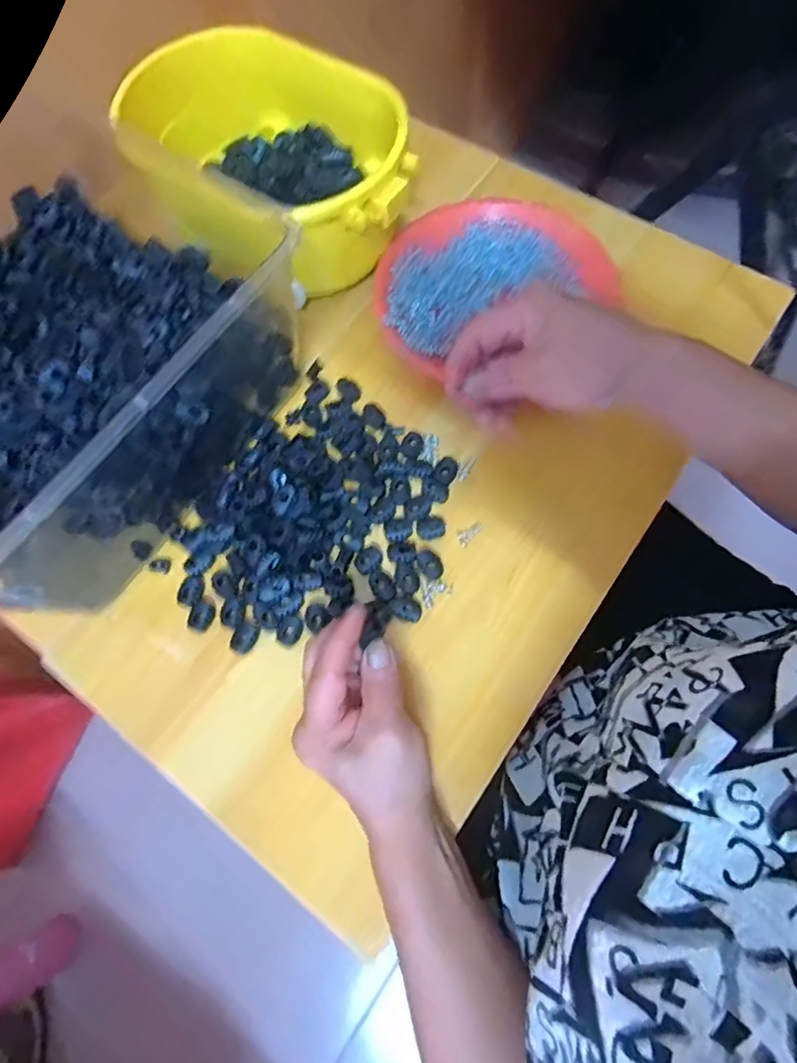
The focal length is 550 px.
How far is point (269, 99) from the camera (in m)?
0.415
